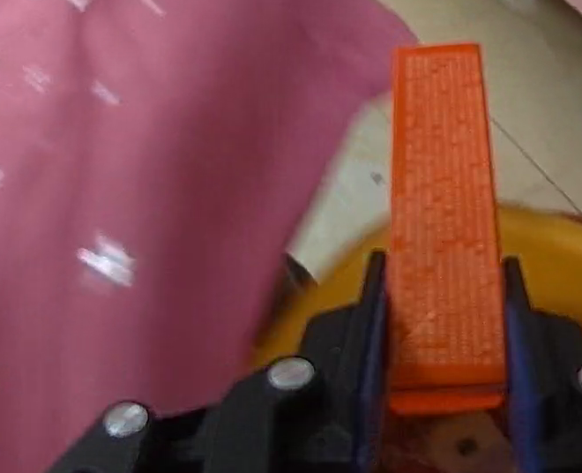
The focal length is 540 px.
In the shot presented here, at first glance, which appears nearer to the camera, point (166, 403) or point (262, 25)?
point (166, 403)

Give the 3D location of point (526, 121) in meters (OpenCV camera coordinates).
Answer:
(0.485, -0.236, 1.035)

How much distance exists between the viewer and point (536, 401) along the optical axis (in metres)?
0.073

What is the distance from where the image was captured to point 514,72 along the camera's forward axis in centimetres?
110.6

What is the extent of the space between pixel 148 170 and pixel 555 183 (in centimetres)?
96.9

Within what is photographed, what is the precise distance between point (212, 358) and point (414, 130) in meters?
0.077

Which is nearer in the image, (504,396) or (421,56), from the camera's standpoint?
(504,396)

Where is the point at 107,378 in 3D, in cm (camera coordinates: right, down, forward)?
(-4.5, 3.4, 12.2)

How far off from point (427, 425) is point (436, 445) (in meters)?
0.016

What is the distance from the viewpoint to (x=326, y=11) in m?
0.268

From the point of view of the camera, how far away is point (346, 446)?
7.4 cm

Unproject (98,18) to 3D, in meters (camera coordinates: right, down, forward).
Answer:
(-0.082, -0.082, 0.198)

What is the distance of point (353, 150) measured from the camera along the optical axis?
1.094 metres

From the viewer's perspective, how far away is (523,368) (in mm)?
81

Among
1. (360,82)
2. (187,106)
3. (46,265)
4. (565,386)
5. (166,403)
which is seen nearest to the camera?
(565,386)

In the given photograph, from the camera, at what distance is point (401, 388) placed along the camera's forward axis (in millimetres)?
102

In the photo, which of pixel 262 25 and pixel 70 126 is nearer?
pixel 70 126

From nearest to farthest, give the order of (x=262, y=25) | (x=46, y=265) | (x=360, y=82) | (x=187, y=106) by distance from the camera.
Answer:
(x=46, y=265)
(x=187, y=106)
(x=262, y=25)
(x=360, y=82)

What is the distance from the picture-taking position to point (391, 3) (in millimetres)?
1316

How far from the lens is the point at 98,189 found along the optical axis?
0.152 meters

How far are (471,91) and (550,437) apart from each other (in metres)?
0.085
